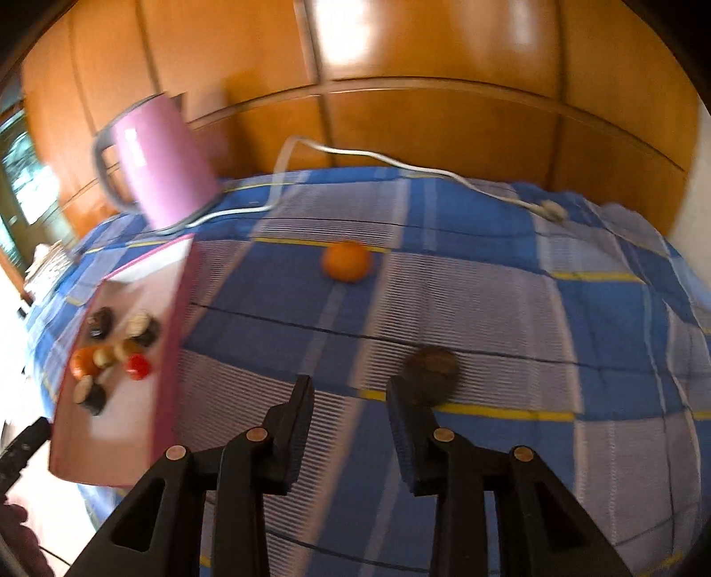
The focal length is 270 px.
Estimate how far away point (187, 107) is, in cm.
37.1
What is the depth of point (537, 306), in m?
0.204
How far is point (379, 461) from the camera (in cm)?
14.5
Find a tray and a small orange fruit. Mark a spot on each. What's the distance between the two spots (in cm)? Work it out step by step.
Tray: pixel (146, 279), depth ≈ 29.7 cm
Small orange fruit: pixel (346, 261), depth ≈ 23.1 cm
Offset in the image plane ≈ 27.4 cm
Depth offset = 29.7 - 23.1 = 6.6 cm
Distance = √(offset in the image plane² + depth offset²) = √(27.4² + 6.6²) = 28.2 cm
